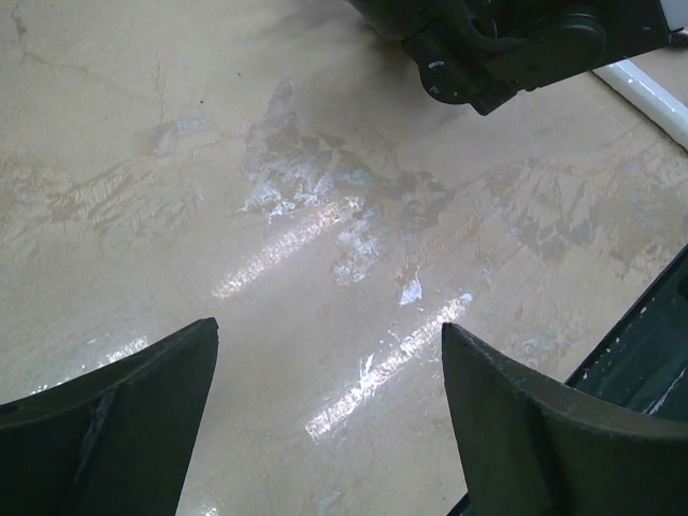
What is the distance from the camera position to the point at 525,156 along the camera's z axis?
0.380 meters

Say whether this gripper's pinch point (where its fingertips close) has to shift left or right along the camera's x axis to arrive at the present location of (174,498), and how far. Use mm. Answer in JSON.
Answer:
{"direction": "left", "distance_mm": 39}

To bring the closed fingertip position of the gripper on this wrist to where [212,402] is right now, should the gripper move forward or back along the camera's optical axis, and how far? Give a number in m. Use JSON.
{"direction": "forward", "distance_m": 0.132}

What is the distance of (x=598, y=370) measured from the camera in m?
0.350

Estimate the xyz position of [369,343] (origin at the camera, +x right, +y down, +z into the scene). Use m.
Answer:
(0.014, 0.061, 0.313)

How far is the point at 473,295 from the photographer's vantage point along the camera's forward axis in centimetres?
34.0

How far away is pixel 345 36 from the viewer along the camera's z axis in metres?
0.360

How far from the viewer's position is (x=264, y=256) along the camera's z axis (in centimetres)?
30.7

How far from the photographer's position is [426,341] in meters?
0.323

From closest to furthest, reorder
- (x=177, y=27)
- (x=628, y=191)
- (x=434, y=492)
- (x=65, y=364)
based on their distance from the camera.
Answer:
(x=65, y=364) < (x=434, y=492) < (x=177, y=27) < (x=628, y=191)

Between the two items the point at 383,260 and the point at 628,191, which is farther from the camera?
the point at 628,191

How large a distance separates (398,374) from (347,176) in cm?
15.8

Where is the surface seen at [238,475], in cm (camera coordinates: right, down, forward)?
(-7.5, 14.1, 27.5)

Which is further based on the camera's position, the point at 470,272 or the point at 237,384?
the point at 470,272

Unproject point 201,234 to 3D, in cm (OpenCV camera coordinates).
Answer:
(-10.7, -1.9, 29.9)

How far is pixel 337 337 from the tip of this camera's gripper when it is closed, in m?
0.163

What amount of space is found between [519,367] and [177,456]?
0.093 metres

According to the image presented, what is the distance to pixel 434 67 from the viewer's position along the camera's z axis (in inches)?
10.00

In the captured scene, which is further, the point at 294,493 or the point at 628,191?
the point at 628,191

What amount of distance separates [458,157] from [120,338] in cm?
29.6

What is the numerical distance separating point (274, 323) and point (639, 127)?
41.0cm

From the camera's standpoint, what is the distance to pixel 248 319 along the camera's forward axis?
0.296 metres

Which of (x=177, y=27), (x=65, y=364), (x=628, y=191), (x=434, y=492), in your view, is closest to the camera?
(x=65, y=364)

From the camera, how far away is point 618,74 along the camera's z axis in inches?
16.26

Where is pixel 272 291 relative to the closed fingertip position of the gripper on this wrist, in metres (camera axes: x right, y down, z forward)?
(-0.048, -0.002, 0.155)

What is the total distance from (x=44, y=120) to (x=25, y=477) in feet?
1.023

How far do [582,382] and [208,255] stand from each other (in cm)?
31.5
